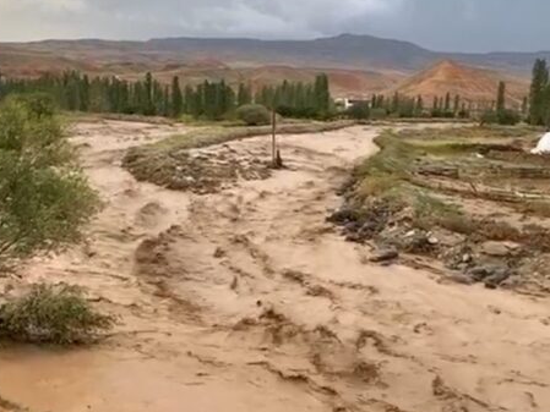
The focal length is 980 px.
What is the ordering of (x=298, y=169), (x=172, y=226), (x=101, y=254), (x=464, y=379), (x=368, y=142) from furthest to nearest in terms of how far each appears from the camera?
(x=368, y=142)
(x=298, y=169)
(x=172, y=226)
(x=101, y=254)
(x=464, y=379)

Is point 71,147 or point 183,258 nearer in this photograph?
point 71,147

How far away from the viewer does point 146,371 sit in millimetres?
14642

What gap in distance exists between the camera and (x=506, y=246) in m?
23.3

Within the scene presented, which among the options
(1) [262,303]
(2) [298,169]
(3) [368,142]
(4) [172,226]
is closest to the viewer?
(1) [262,303]

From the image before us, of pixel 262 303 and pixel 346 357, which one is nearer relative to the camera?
pixel 346 357

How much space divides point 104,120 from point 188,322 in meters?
56.2

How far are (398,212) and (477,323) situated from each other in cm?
983

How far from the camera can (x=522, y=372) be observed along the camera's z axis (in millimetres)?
15627

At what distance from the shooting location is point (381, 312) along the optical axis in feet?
62.0

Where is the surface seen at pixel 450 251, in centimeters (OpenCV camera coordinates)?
(420, 109, 2349)

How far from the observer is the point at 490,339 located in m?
17.3

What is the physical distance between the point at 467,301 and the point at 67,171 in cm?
847

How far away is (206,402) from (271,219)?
648 inches

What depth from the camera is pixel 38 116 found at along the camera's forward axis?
16.5m

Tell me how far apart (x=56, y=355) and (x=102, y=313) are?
8.45ft

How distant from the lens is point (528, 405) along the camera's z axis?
1413cm

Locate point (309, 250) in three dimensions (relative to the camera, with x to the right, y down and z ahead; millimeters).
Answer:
(869, 1116, 24894)

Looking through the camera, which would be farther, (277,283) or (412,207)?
(412,207)

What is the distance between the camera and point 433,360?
1608 cm

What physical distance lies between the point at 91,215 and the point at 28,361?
287 cm

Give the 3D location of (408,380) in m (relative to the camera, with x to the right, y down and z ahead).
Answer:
(2.03, 2.67, 14.92)

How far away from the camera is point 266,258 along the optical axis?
2388 cm
